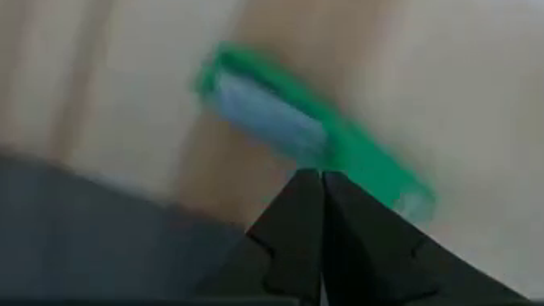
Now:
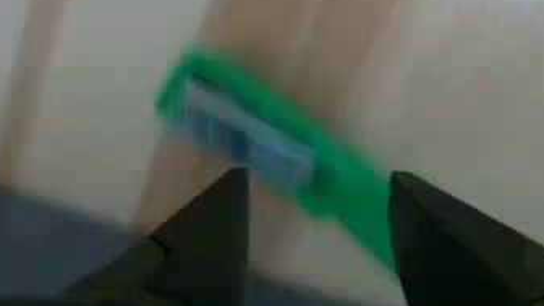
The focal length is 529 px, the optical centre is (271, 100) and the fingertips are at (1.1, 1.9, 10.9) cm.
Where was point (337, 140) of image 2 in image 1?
[342, 115]
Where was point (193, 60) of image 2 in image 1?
[222, 54]
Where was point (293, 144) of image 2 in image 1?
[308, 119]
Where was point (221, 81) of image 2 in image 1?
[247, 70]
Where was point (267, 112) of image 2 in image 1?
[286, 94]
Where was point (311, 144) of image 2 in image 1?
[322, 119]
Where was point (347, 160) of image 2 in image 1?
[351, 131]
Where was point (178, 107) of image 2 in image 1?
[214, 91]
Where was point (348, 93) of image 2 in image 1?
[349, 78]
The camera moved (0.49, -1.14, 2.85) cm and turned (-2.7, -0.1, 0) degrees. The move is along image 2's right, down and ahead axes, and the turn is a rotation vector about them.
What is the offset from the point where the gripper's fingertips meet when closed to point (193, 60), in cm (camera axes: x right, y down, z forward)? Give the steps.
In image 1: (222, 54)
Lens distortion: small
With the camera's turn undone = (222, 54) rotated by (2.7, 0.1, 0) degrees = (223, 29)
Parallax in y = 29 - 60 = -31 px
Pixels from centre = 29 - 100 = -71 px
Depth = (focal length * move down - pixels from centre * move ahead) / parallax = (529 * (-1.14) - (-71) * 2.85) / (-31) = (-603.06 - (-202.35)) / (-31) = -400.71 / (-31) = 12.9 cm
Right of the camera = (x - centre x) * depth / focal length = (193 - 271) * 12.9 / 529 = -1.9 cm
Down from the camera = (y - centre y) * depth / focal length = (60 - 100) * 12.9 / 529 = -1.0 cm
From the fingertips = (right, down, depth) - fingertips = (-1.9, -1.0, 12.9) - (1.1, 1.9, 10.9) = (-3.0, -2.9, 2.0) cm
Between the fingers? no
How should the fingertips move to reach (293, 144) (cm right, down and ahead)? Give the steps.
In image 1: (308, 119)
Lens distortion: small
With the camera's turn undone = (308, 119) rotated by (2.7, 0.1, 0) degrees = (309, 94)
Parallax in y = 94 - 144 = -50 px
Pixels from centre = 94 - 100 = -6 px
Depth = (focal length * move down - pixels from centre * move ahead) / parallax = (529 * (-1.14) - (-6) * 2.85) / (-50) = (-603.06 - (-17.1)) / (-50) = -585.96 / (-50) = 11.7 cm
Right of the camera = (x - centre x) * depth / focal length = (293 - 271) * 11.7 / 529 = 0.5 cm
Down from the camera = (y - centre y) * depth / focal length = (144 - 100) * 11.7 / 529 = 1.0 cm
From the fingertips = (right, down, depth) - fingertips = (0.5, 1.0, 11.7) - (1.1, 1.9, 10.9) = (-0.6, -0.9, 0.8) cm
Between the fingers? maybe
